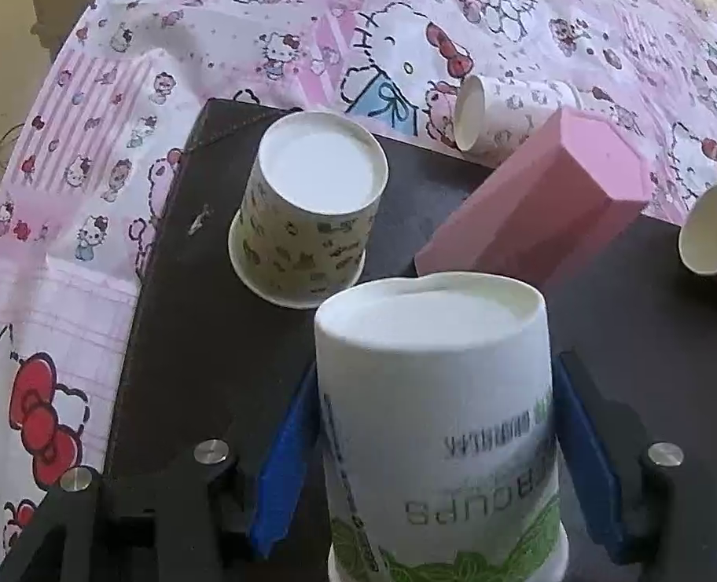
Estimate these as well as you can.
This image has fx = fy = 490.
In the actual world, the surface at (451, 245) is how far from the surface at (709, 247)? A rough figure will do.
The surface at (709, 247) lies at a distance from the surface at (451, 245) of about 24 cm.
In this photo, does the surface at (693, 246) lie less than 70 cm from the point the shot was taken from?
Yes.
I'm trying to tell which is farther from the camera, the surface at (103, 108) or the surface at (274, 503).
Between the surface at (103, 108) and the surface at (274, 503), the greater distance from the camera belongs to the surface at (103, 108).
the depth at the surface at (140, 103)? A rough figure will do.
Measured from the camera, the surface at (140, 103) is 26 cm away.
